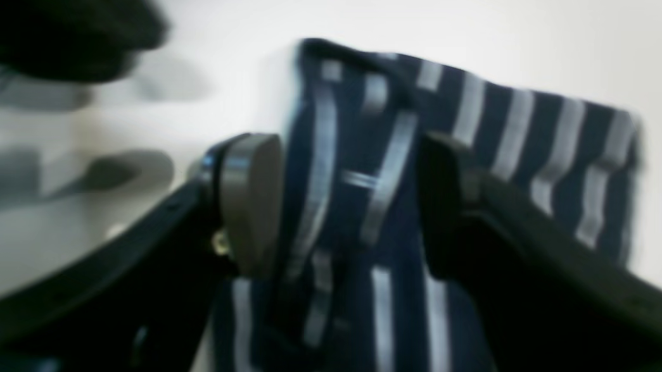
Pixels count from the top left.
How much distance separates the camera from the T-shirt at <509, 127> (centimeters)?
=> I'd say 21.0cm.
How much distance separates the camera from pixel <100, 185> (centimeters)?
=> I'd say 20.3cm.
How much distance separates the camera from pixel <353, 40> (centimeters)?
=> I'd say 21.0cm.
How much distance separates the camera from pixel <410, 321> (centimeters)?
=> I'd say 19.9cm.
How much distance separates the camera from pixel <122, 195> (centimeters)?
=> I'd say 20.3cm.
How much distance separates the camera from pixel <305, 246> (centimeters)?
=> I'd say 19.8cm.
